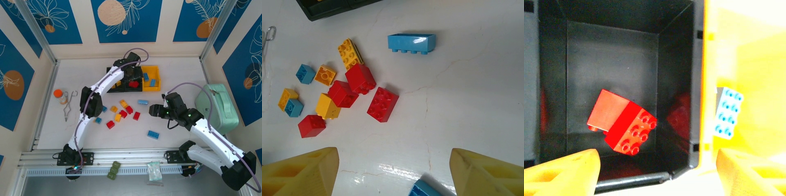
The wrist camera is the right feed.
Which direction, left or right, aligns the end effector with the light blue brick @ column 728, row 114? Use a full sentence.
In this image, the light blue brick @ column 728, row 114 sits on the gripper's right.

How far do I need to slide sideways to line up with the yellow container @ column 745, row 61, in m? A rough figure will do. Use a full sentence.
I need to move sideways to line up with the yellow container @ column 745, row 61, and the move is 0.12 m to the right.

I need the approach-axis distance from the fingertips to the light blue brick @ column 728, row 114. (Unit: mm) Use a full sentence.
The approach depth from the fingertips to the light blue brick @ column 728, row 114 is about 109 mm.

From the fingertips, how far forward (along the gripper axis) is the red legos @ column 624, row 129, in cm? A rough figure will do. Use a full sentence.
Along the tool axis, the red legos @ column 624, row 129 sits beyond the tool tip by 6 cm.

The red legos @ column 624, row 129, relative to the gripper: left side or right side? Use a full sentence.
The red legos @ column 624, row 129 is positioned to the gripper's left.

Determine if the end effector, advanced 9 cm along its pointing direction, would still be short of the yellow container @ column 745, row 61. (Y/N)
Y

